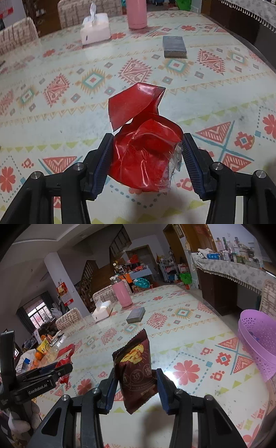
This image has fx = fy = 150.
Quick one: the grey box @ x=174, y=46 or the crumpled red plastic wrapper @ x=144, y=150, which is farther out from the camera?
grey box
What distance separates the tissue box @ x=95, y=28 from the crumpled red plastic wrapper @ x=144, y=150, in mm? Digits only.
414
Work out how far pixel x=78, y=36 is from the grey box @ x=174, y=46. Report lengths in mm. Digits only.
361
Which of the two, the pink bottle @ x=136, y=3 or pixel x=203, y=4, is further from the camera?
pixel x=203, y=4
Estimate the camera's range to the tissue box @ x=95, y=28. Report lengths in mm. Digits only.
393
